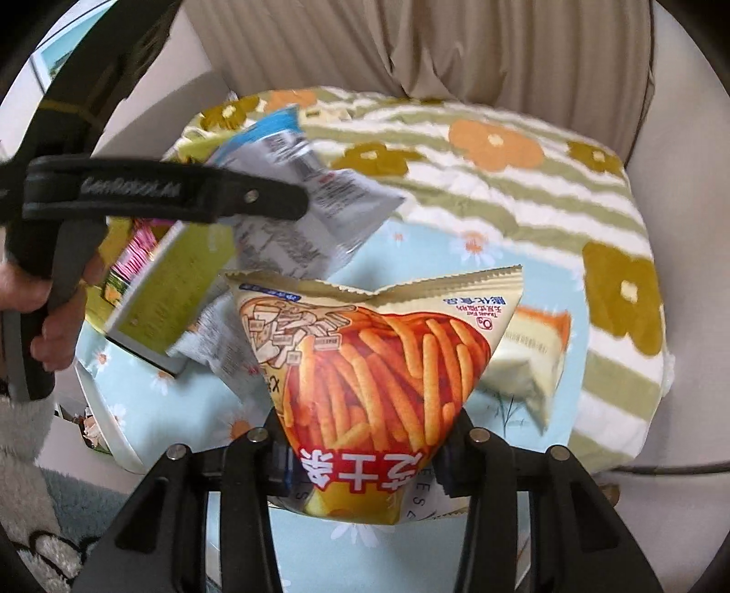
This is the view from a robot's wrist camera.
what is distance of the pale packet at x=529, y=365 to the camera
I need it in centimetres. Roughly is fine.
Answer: around 16 centimetres
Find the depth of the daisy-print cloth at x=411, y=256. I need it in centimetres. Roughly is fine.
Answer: around 29 centimetres
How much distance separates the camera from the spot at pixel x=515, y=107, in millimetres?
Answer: around 791 millimetres
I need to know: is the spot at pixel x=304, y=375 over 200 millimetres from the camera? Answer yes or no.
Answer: no
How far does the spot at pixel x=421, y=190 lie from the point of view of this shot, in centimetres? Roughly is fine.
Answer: around 59 centimetres
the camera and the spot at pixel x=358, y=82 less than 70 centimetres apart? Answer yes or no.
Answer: no
